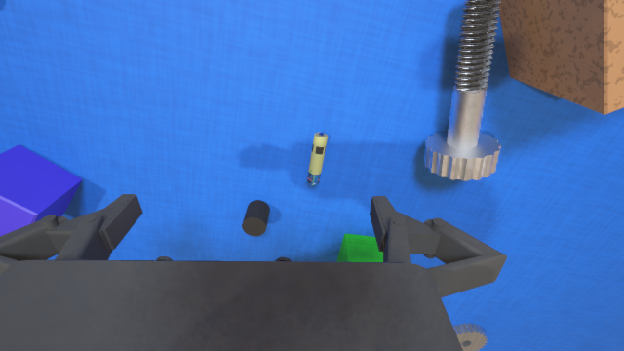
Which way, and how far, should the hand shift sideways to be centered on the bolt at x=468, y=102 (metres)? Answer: Right: 0.124 metres.
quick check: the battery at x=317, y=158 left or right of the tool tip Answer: Right.
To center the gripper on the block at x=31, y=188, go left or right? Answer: Left.
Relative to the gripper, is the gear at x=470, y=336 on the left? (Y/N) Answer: N.
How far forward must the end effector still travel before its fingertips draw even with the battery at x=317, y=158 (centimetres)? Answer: About 9.7 centimetres.
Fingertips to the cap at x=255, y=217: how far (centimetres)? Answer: About 11.4 centimetres.
